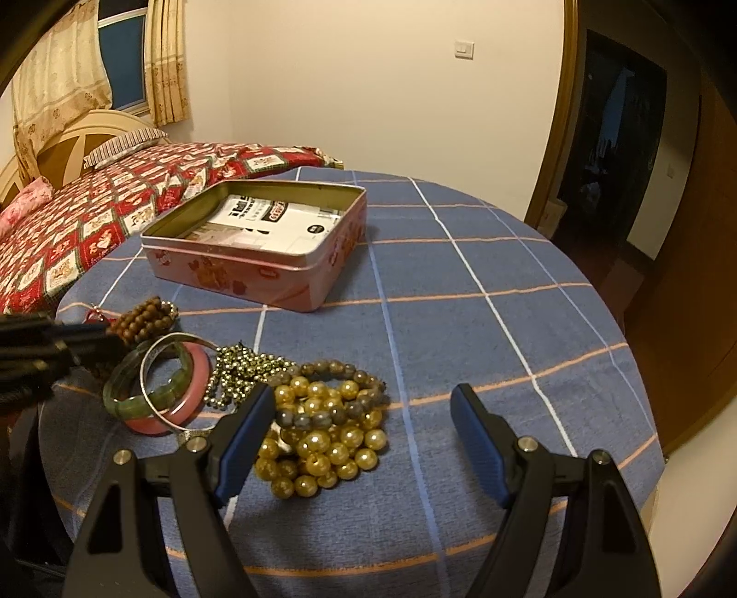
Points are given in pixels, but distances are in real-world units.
how far apart the point at [500, 233] and the point at [333, 83]
Between the point at [500, 233] and the point at [333, 83], the distance is 1599mm.
How much deeper does the point at [333, 83] sit in the image than the point at [487, 238]?
The extra depth of the point at [333, 83] over the point at [487, 238] is 946mm.
Who's closer to the camera, the point at [298, 491] or the point at [317, 129]?
Comparing how far the point at [298, 491] and the point at [317, 129] are from the camera, the nearer is the point at [298, 491].
